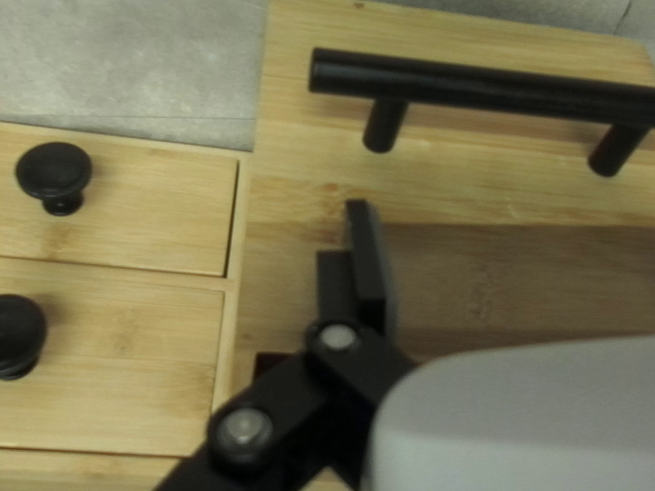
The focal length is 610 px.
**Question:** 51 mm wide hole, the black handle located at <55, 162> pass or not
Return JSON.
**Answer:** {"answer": true}

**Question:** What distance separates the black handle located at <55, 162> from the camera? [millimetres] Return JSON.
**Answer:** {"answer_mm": 257}

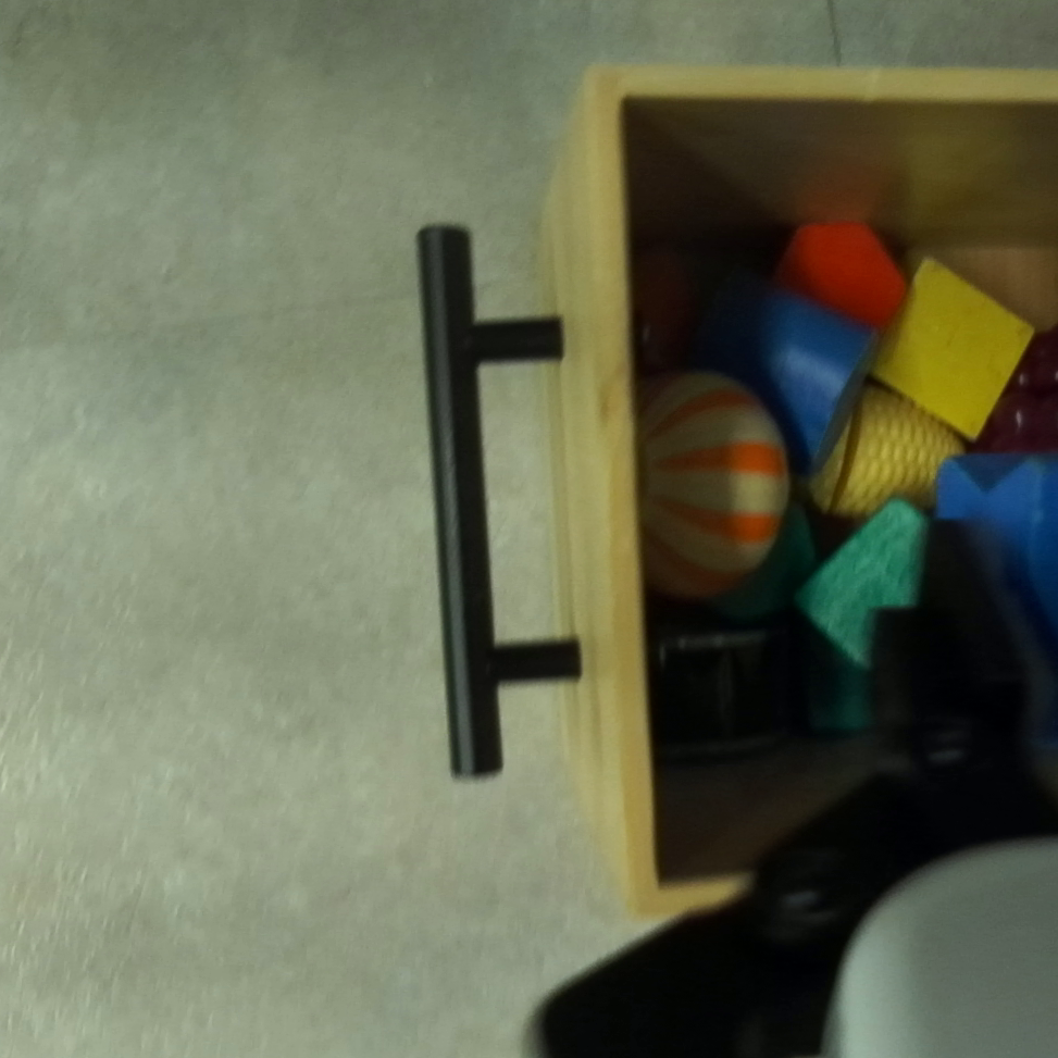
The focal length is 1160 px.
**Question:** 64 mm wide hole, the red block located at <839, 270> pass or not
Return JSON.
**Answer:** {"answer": true}

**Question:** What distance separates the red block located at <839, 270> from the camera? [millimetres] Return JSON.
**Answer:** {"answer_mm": 307}

